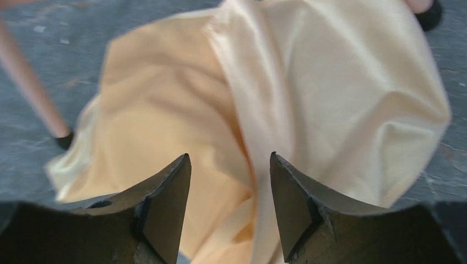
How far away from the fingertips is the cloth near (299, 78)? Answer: Around 11.4 cm to the cloth.
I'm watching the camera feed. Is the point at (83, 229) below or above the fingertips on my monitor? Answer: The point at (83, 229) appears below the fingertips in the image.
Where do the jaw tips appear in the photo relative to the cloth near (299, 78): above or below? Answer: The jaw tips appear below the cloth near (299, 78) in the photo.
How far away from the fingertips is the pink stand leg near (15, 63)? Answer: Around 16.6 cm to the pink stand leg near (15, 63).
